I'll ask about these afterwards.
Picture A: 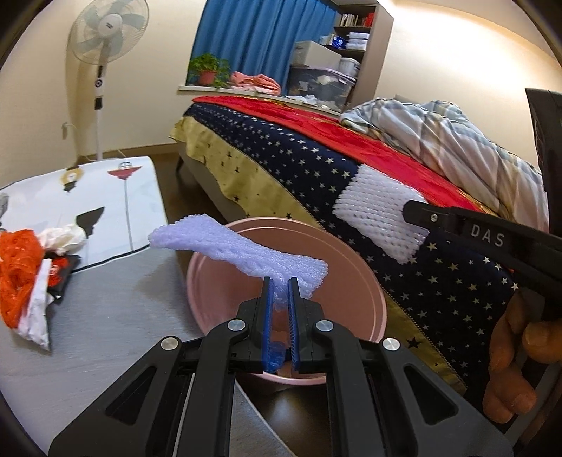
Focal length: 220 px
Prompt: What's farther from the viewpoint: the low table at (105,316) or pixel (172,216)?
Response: pixel (172,216)

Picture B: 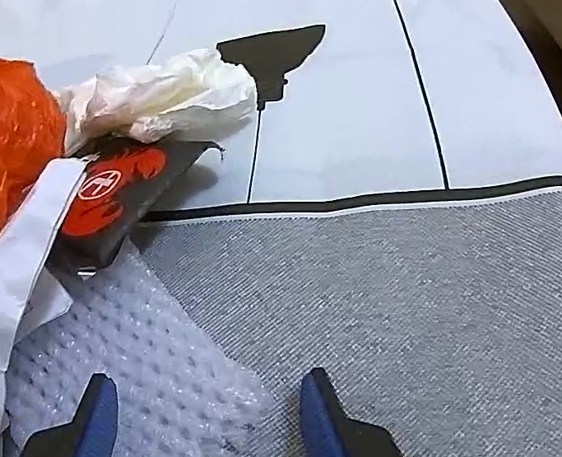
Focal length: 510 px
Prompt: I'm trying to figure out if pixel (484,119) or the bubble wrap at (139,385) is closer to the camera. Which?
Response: bubble wrap at (139,385)

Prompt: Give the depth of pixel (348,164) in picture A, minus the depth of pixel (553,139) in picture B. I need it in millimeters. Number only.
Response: 148

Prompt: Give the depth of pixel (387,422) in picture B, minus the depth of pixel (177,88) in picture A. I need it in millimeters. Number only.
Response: -1002

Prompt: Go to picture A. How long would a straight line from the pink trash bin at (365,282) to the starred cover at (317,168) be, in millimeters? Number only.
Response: 195

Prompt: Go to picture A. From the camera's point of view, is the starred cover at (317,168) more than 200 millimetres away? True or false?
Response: True

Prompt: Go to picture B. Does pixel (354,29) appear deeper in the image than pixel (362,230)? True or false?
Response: True

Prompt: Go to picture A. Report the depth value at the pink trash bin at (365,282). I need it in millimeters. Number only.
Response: 297

